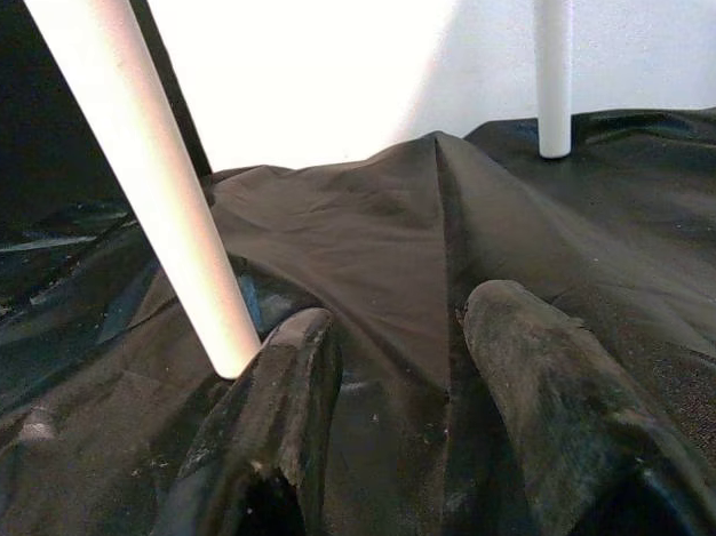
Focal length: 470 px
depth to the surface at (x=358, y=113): 578 millimeters
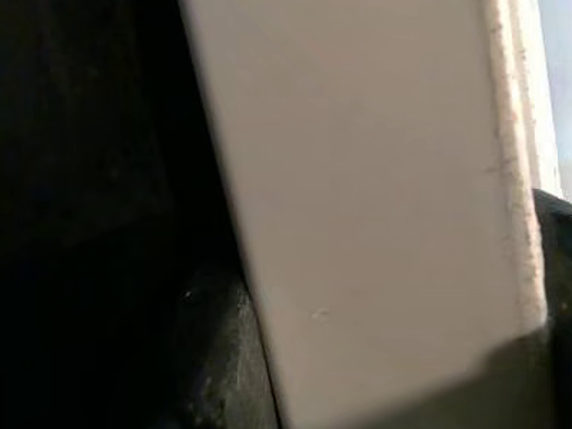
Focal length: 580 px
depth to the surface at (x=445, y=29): 58 millimeters
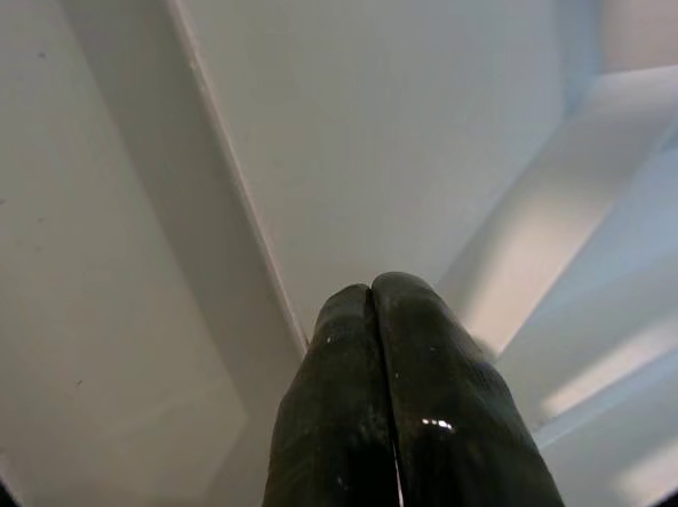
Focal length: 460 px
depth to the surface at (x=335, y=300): 84 millimeters
